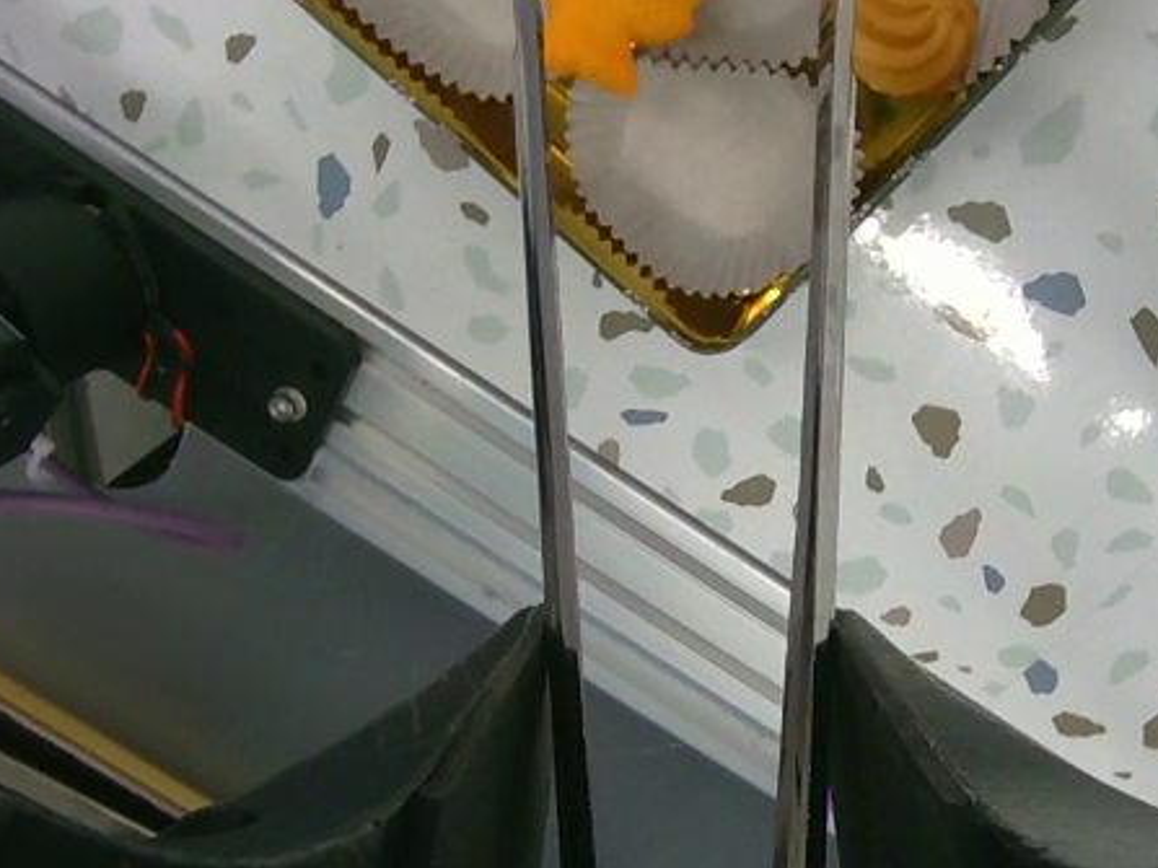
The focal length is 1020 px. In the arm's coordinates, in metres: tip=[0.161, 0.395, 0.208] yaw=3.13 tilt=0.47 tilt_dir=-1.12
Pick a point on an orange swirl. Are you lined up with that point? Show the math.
Orange swirl: at (918, 9)
Spot straight below the gripper: (833, 300)
Offset right in the picture ≈ 0.020 m
Offset up in the picture ≈ 0.083 m
Picture right, in the arm's axes = (cos(yaw), sin(yaw)) = (cos(3.13), sin(3.13)) = (-1.000, 0.012)
Picture up, in the arm's axes = (-sin(yaw), cos(yaw)) = (-0.012, -1.000)
Move = offset right · picture right + offset up · picture up = 0.020 · (-1.000, 0.012) + 0.083 · (-0.012, -1.000) = (-0.021, -0.083) m
New position = tip + move = (0.161, 0.395) + (-0.021, -0.083) = (0.140, 0.312) m
Length of the move = √((-0.021)² + (-0.083)²) = 0.086 m
Lined up (within 0.02 m)? 0.086 ≥ 0.02, so no
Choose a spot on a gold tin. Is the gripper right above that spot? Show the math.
Gold tin: at (900, 130)
Spot straight below the gripper: (833, 300)
Offset right in the picture ≈ 0.017 m
Offset up in the picture ≈ 0.054 m
Picture right, in the arm's axes = (cos(yaw), sin(yaw)) = (cos(3.13), sin(3.13)) = (-1.000, 0.012)
Picture up, in the arm's axes = (-sin(yaw), cos(yaw)) = (-0.012, -1.000)
Move = offset right · picture right + offset up · picture up = 0.017 · (-1.000, 0.012) + 0.054 · (-0.012, -1.000) = (-0.018, -0.054) m
New position = tip + move = (0.161, 0.395) + (-0.018, -0.054) = (0.143, 0.341) m
Length of the move = √((-0.018)² + (-0.054)²) = 0.057 m
Lined up (within 0.02 m)? 0.057 ≥ 0.02, so no
